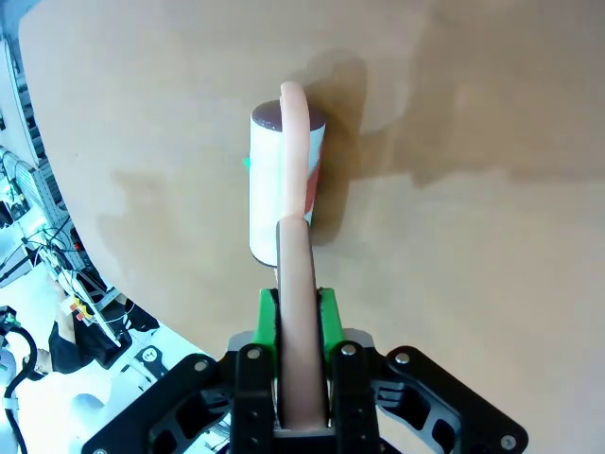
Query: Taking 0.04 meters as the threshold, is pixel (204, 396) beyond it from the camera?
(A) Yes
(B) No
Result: A
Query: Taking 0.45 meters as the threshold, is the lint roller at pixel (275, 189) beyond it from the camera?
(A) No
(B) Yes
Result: A
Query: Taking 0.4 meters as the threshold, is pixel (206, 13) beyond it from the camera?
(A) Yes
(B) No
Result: B
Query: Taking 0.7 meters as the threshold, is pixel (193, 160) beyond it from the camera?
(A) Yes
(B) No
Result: B
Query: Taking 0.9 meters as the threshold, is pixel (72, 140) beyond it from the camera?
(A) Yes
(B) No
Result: B
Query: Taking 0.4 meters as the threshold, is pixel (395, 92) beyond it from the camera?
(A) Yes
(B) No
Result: B
